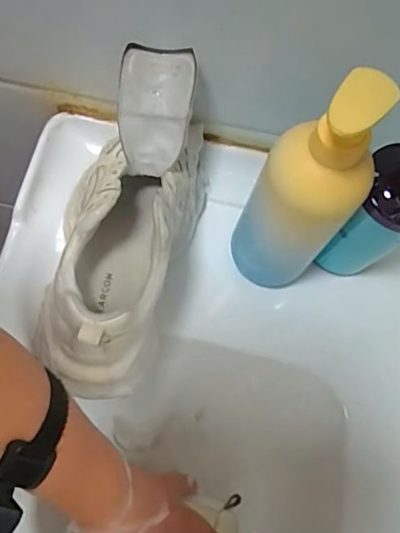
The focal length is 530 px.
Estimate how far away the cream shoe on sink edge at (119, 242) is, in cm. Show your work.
Opposite edges: (192, 50), (68, 391)
Real span ≈ 30.5 cm
Span in the image = √((192 - 68)² + (391 - 50)²) = 363 px
Distance = focal length × real span / span in the image = 530 × 30.5 / 363 = 44.5 cm
